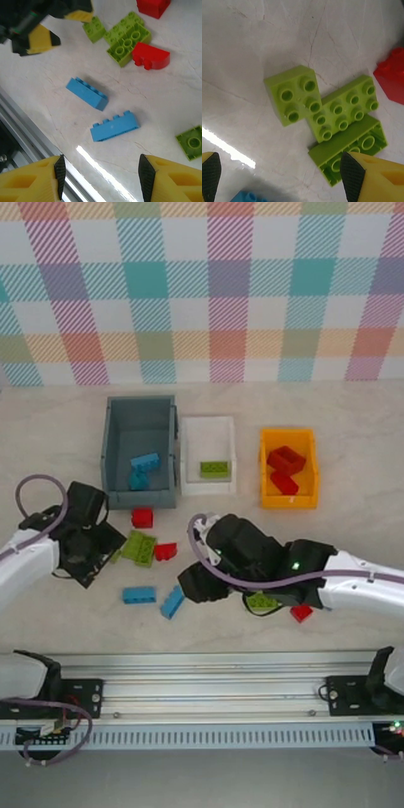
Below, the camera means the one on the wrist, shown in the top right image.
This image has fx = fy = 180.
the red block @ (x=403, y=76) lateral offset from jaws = Right: 92 mm.
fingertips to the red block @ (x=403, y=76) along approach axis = 55 mm.
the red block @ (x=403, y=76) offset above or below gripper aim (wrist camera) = Up: 27 mm.
